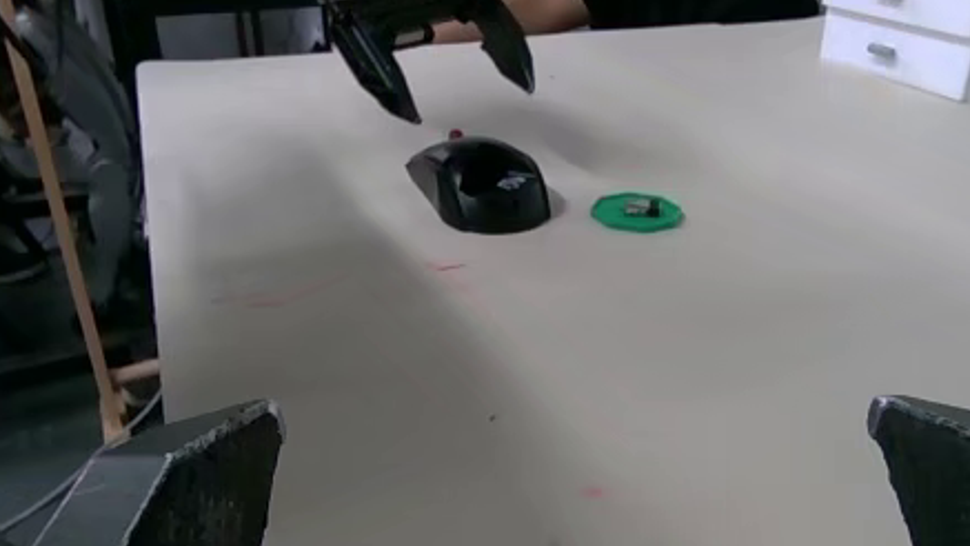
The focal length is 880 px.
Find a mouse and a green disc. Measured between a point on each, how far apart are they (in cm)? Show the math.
Mouse: at (482, 183), depth ≈ 45.4 cm
Green disc: at (635, 211), depth ≈ 45.9 cm
Gap across the image ≈ 8.1 cm
Depth gap = 45.9 − 45.4 = 0.5 cm
Straight-line distance = √(gap across the image² + depth gap²) = √(8.1² + 0.5²) = 8.1 cm
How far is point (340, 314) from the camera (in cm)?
37.7
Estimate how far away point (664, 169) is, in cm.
54.0
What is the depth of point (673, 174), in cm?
53.2
